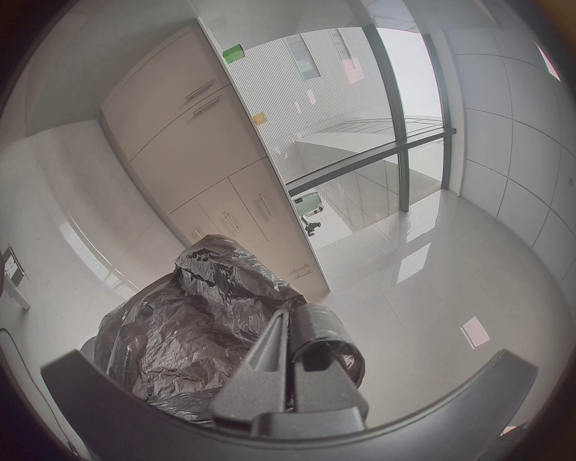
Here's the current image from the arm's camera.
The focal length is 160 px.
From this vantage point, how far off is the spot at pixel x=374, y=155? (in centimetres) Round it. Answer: 116 cm
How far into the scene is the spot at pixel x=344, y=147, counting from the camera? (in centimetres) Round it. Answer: 124 cm
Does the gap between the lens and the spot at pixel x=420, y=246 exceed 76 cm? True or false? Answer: True
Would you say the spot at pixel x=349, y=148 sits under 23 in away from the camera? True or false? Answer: False
